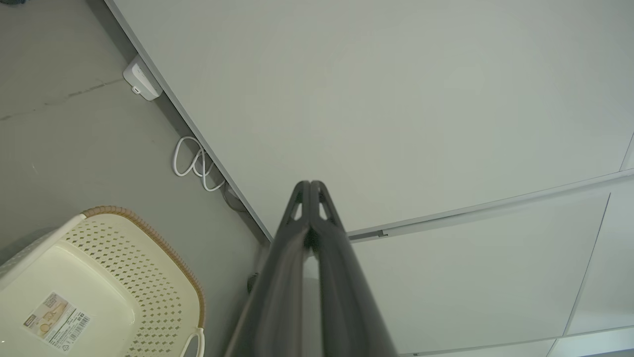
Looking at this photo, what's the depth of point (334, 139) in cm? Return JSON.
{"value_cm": 68.1}
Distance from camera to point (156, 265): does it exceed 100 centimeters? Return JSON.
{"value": false}
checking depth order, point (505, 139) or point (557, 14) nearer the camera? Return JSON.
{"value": "point (557, 14)"}
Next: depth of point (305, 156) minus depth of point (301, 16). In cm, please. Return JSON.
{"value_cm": 20.0}
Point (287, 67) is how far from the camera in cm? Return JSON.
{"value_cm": 58.1}
